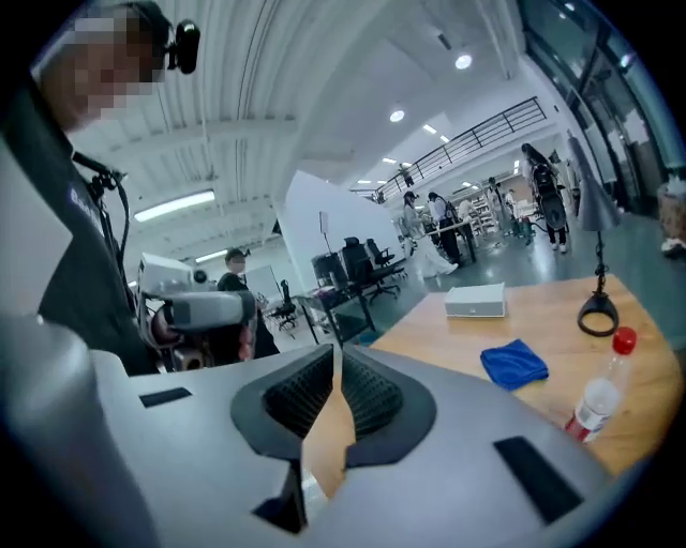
> Please report the distance between the lens and pixel <283, 135>. (in mm) Leave out the unit.
1425
> Need depth of pixel <418, 374> from the camera. (in mm) Leave out the unit.
65
> Hey, which is nearer the camera, pixel <239, 310> or pixel <217, 163>?
pixel <239, 310>
> How far away from the viewer does pixel <324, 413> sit? (in mm) Leave out the unit.
383
> Please estimate how far pixel <217, 163> lies from pixel <324, 413>. (in mm) Leave out the unit.
2699
> In terms of depth, which comes first from the camera: pixel <207, 203> or pixel <258, 369>?
pixel <258, 369>
